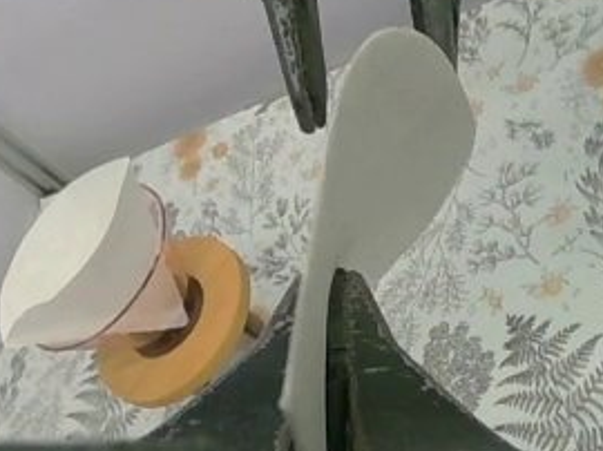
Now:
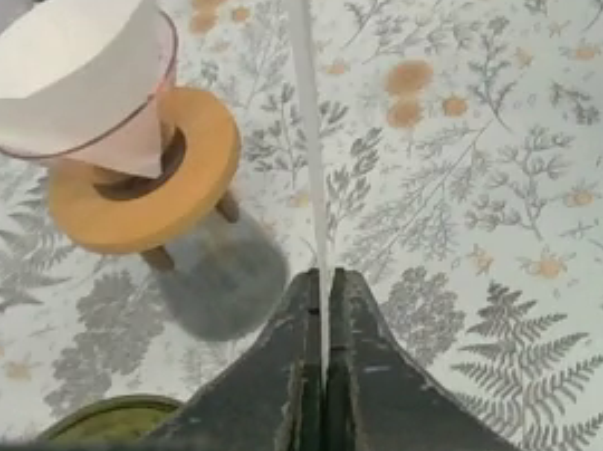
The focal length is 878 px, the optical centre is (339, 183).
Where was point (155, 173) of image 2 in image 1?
[183, 321]
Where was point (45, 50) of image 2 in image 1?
[57, 252]
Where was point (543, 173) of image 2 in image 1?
[522, 203]
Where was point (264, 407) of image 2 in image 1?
on the gripper
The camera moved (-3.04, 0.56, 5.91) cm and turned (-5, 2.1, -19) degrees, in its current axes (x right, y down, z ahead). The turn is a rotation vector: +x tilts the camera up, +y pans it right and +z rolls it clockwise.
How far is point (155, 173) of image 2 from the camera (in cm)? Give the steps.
In image 1: (183, 321)
Lens distortion: small
With the camera's turn undone = (183, 321) rotated by (5, -2.1, 19) degrees = (127, 182)
Disparity in x = 127 - 155 = -28 px
Pixels from centre = 127 - 339 = -212 px
Depth = (focal length · move right - pixels from centre · move ahead) / disparity = (878 · (-3.04) - (-212) · 5.91) / (-28) = (-2669.12 - (-1252.92)) / (-28) = -1416.2 / (-28) = 50.6 cm
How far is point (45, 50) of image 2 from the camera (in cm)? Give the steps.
In image 1: (57, 252)
Lens distortion: small
With the camera's turn undone = (57, 252) rotated by (5, -2.1, 19) degrees = (27, 75)
Disparity in y = 75 - 50 = 25 px
Pixels from centre = 75 - 183 = -108 px
Depth = (focal length · move down - pixels from centre · move ahead) / disparity = (878 · 0.56 - (-108) · 5.91) / 25 = (491.68 - (-638.28)) / 25 = 1129.96 / 25 = 45.2 cm
